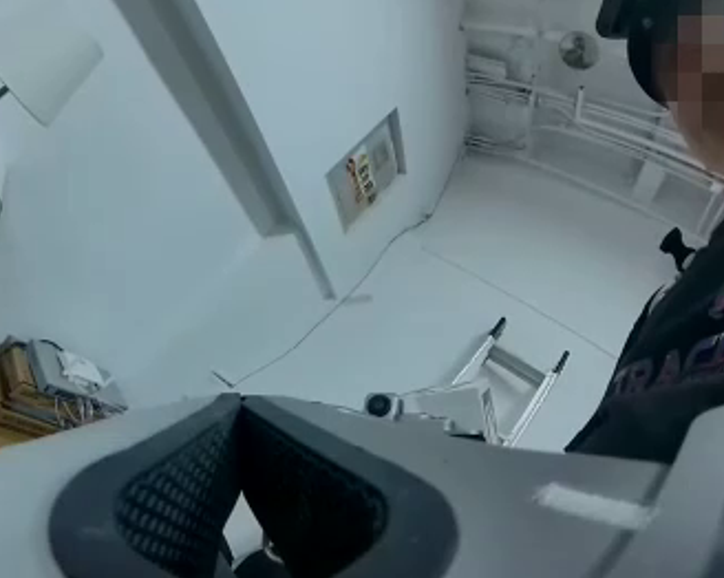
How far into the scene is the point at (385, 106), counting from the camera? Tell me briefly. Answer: Maybe 1.50 m.
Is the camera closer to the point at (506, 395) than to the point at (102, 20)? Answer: No
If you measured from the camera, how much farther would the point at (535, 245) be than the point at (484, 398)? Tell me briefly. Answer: Around 1.91 m deeper.
